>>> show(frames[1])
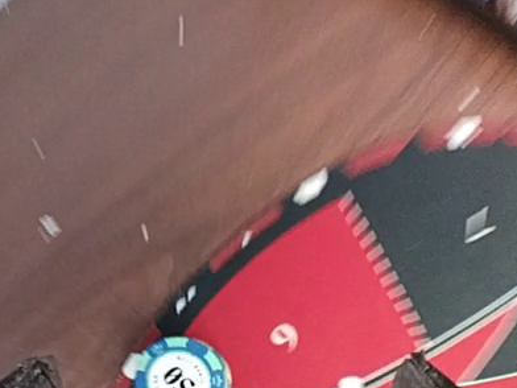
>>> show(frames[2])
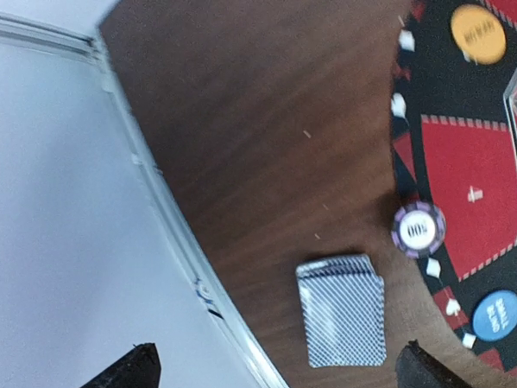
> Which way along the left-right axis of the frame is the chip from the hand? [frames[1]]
left
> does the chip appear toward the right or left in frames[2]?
right
